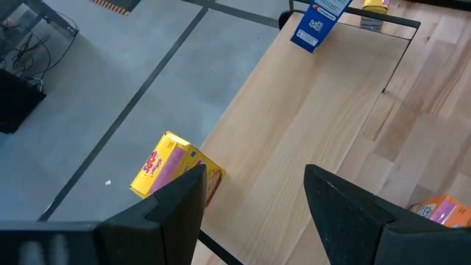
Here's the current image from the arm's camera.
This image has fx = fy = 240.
Current distance from fingertips to the yellow box @ (175, 155)? Give it in inches. Reply in plain English.
The straight-line distance between the gripper tips and the yellow box @ (175, 155) is 6.2 inches.

Current distance from fingertips to the small blue cardboard cereal box @ (324, 11)? Give it in inches. Reply in plain English.
The straight-line distance between the gripper tips and the small blue cardboard cereal box @ (324, 11) is 12.5 inches.

Current distance from fingertips to the orange cereal box @ (442, 209)? Give it in inches. Reply in plain English.
The straight-line distance between the gripper tips and the orange cereal box @ (442, 209) is 12.2 inches.

